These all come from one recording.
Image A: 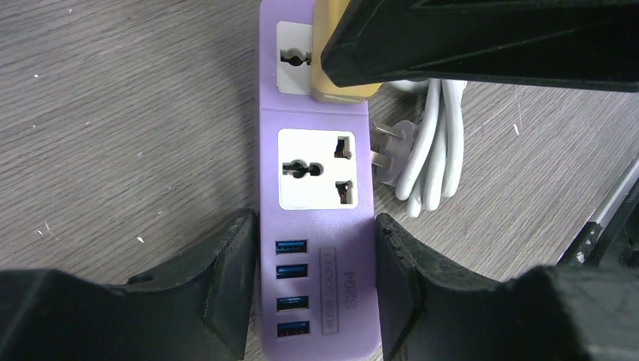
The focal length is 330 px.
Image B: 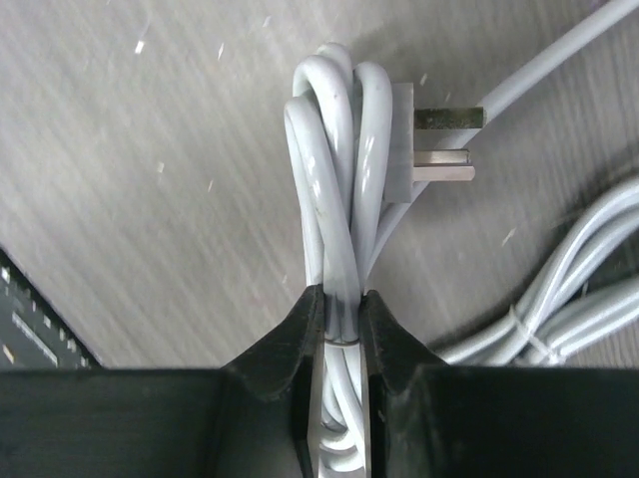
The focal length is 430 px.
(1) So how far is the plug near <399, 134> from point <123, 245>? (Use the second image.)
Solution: About 15.9 cm
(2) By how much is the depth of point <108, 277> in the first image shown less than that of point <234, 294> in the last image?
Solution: 9.5 cm
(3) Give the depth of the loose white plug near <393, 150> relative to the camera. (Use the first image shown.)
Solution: About 17.5 cm
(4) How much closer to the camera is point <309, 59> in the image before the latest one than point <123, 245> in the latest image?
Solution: 7.9 cm
